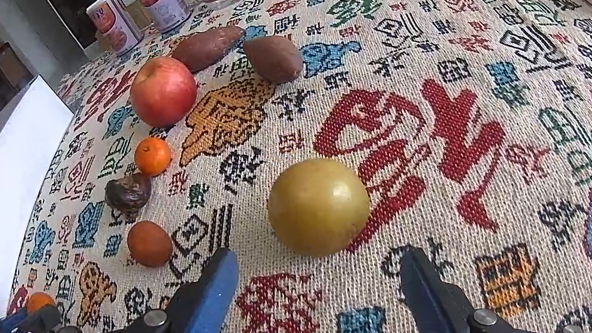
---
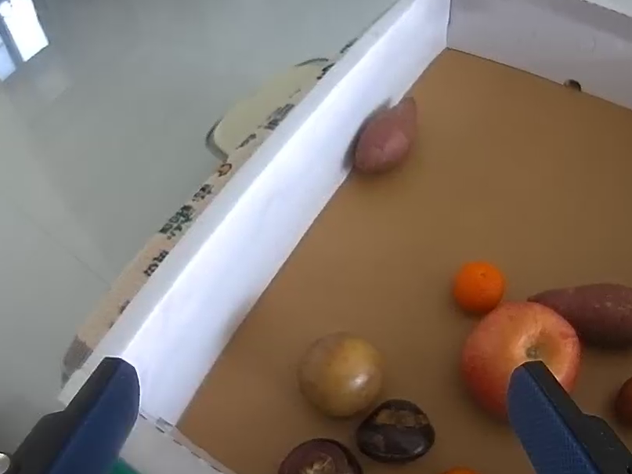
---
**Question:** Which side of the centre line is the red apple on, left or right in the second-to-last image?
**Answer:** left

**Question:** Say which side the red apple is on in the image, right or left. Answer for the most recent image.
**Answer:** right

